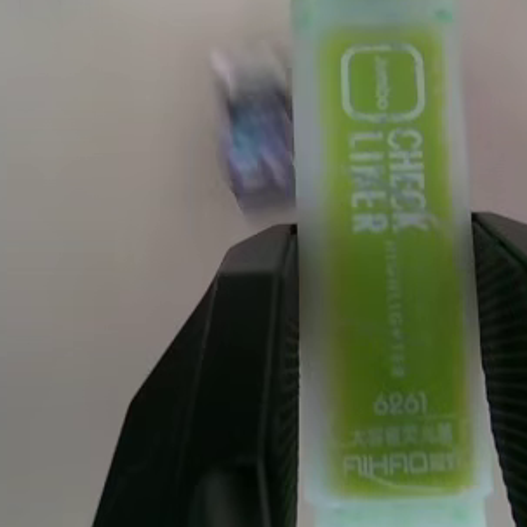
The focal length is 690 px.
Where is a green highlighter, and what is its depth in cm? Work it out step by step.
Location: (380, 160)
Edge pixels: (298, 176), (464, 167)
Apparent size = √((464 − 298)² + (176 − 167)²) = 166 px
Actual size ≈ 2.2 cm
Depth = focal length × actual size / apparent size = 690 × 2.2 / 166 = 9.1 cm
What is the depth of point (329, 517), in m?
0.091
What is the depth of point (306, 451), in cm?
9.1
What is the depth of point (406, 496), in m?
0.088
